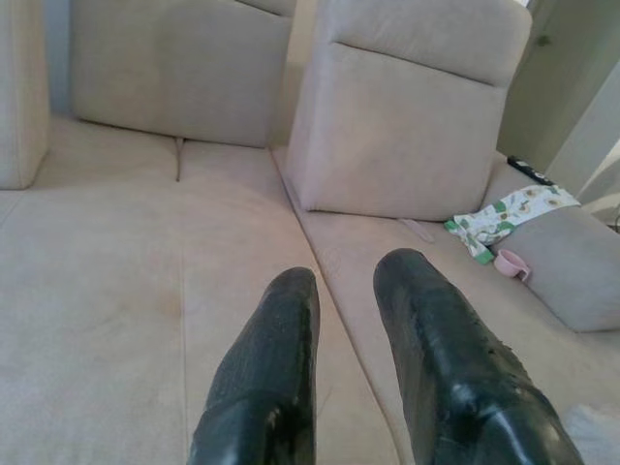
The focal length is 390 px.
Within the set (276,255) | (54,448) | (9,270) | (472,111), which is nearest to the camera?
(54,448)

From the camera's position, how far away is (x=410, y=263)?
0.090 m

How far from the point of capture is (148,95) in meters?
1.047

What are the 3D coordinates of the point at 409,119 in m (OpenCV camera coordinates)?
(0.256, -0.296, 0.988)

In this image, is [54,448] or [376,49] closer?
[54,448]

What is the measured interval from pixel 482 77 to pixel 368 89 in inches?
13.88

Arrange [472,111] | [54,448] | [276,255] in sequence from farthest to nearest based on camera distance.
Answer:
[472,111], [276,255], [54,448]

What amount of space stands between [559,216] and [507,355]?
1151mm

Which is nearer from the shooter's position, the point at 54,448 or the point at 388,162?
the point at 54,448

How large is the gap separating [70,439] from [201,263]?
1.147 ft

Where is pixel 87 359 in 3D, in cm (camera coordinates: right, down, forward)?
(-29.3, 16.5, 50.6)

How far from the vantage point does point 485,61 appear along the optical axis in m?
1.018

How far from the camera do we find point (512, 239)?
3.459ft

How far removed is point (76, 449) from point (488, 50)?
1.183 m

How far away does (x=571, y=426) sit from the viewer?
21.80 inches

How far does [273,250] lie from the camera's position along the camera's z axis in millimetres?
835

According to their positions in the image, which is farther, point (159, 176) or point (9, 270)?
point (159, 176)

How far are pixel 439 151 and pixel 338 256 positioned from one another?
427 mm

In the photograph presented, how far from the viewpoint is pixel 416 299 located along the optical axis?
0.245 feet

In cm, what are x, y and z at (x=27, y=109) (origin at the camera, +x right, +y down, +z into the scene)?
(-52.9, -23.5, 71.6)

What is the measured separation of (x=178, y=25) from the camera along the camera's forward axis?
1.001m

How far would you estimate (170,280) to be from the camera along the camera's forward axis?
66.5 cm

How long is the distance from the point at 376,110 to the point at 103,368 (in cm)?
79.0
